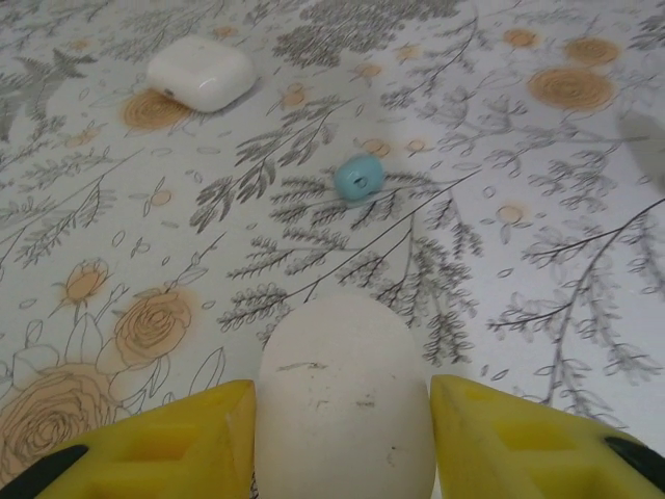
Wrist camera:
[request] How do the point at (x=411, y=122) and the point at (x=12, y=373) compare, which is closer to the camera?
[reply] Closer: the point at (x=12, y=373)
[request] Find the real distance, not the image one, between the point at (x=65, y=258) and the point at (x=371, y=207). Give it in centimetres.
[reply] Looks like 12.8 cm.
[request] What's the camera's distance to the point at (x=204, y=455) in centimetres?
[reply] Depth: 6.1 cm.
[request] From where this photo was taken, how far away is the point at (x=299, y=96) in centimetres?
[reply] 22.2 cm or so.
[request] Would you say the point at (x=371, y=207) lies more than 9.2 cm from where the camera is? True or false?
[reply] True
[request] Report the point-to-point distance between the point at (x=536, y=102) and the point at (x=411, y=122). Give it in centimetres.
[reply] 6.3 cm
